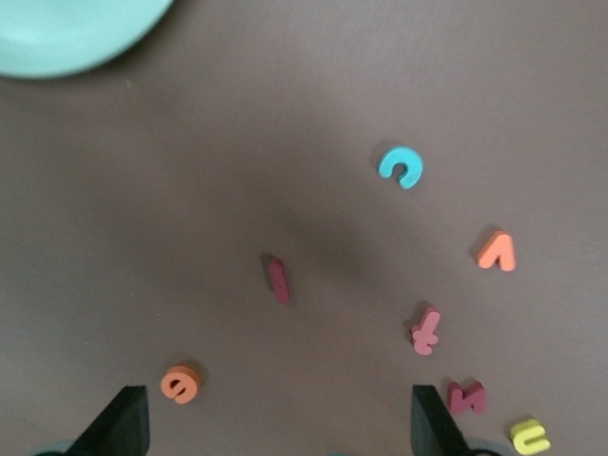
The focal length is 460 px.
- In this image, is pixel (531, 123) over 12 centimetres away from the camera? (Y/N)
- Y.
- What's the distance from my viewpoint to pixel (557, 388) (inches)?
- Estimated at 13 inches.
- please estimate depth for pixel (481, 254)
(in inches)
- Estimated at 11 inches.
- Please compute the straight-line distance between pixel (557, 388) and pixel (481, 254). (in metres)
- Just about 0.13 metres.
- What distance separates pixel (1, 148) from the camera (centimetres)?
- Roughly 28 centimetres.
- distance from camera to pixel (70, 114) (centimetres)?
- Approximately 27 centimetres.
